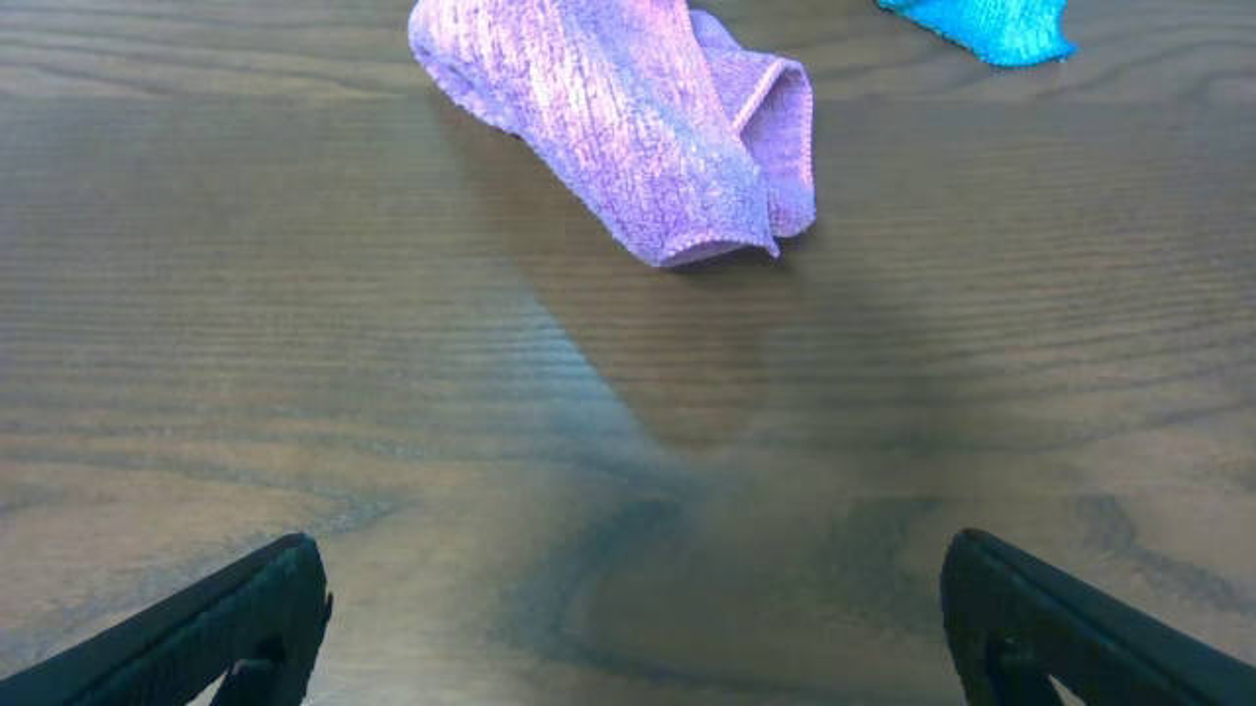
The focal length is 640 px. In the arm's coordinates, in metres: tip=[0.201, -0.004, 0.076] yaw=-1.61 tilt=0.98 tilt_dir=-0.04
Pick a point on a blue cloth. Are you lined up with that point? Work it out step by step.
Blue cloth: pixel (1005, 30)
Spot straight below the gripper: (619, 652)
Error right in the picture ≈ 0.172 m
Error up in the picture ≈ 0.256 m
Picture right, in the arm's axes = (cos(yaw), sin(yaw)) = (cos(-1.61), sin(-1.61)) = (-0.039, -0.999)
Picture up, in the arm's axes = (-sin(yaw), cos(yaw)) = (0.999, -0.039)
Move = error right * picture right + error up * picture up = 0.172 * (-0.039, -0.999) + 0.256 * (0.999, -0.039) = (0.249, -0.182) m
Goal = tip + move = (0.201, -0.004) + (0.249, -0.182) = (0.450, -0.186) m
Distance to move = sqrt(0.249^2 + (-0.182)^2) = 0.308 m
Lined up (within 0.02 m)? 0.308 >= 0.02, so no
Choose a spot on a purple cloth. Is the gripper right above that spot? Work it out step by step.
Purple cloth: pixel (660, 114)
Spot straight below the gripper: (619, 652)
Error right in the picture ≈ 0.011 m
Error up in the picture ≈ 0.139 m
Picture right, in the arm's axes = (cos(yaw), sin(yaw)) = (cos(-1.61), sin(-1.61)) = (-0.039, -0.999)
Picture up, in the arm's axes = (-sin(yaw), cos(yaw)) = (0.999, -0.039)
Move = error right * picture right + error up * picture up = 0.011 * (-0.039, -0.999) + 0.139 * (0.999, -0.039) = (0.138, -0.016) m
Goal = tip + move = (0.201, -0.004) + (0.138, -0.016) = (0.339, -0.020) m
Distance to move = sqrt(0.138^2 + (-0.016)^2) = 0.139 m
Lined up (within 0.02 m)? 0.139 >= 0.02, so no
